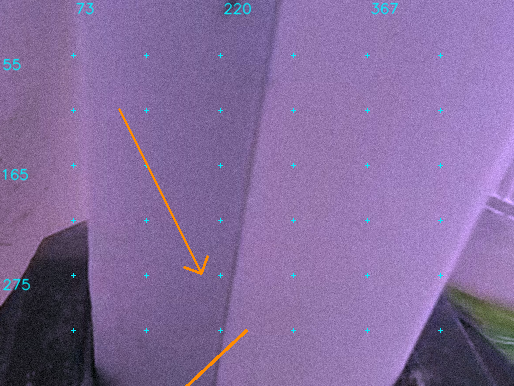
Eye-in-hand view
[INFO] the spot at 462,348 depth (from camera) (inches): 2.7
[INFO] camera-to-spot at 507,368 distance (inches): 2.7
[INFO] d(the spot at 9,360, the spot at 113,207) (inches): 0.8
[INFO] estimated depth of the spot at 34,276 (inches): 2.9
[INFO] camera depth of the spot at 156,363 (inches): 2.3
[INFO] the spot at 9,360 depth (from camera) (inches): 2.4
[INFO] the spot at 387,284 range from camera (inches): 2.2
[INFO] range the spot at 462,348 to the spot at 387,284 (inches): 0.7
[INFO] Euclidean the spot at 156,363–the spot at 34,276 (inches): 0.9
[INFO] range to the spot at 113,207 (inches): 2.1
